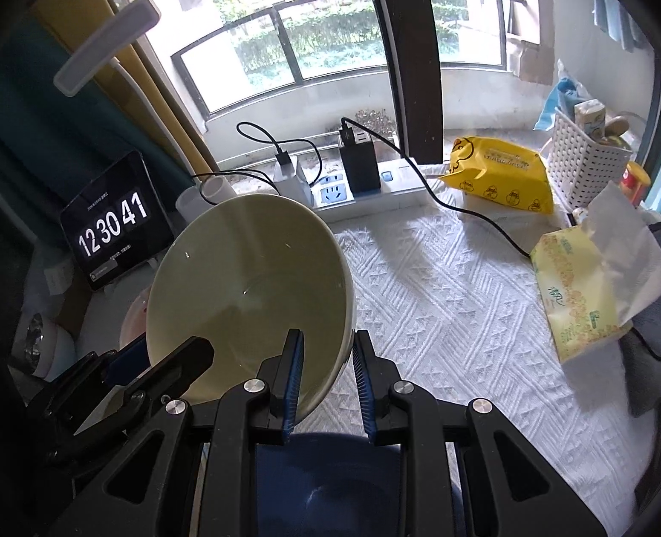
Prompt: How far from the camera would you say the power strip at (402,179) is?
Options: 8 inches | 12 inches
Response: 12 inches

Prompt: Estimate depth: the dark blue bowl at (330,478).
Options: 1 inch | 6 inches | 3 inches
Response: 6 inches

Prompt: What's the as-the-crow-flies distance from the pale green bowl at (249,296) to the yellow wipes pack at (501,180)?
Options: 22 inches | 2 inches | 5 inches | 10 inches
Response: 10 inches

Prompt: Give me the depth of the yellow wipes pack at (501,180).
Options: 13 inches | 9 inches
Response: 9 inches

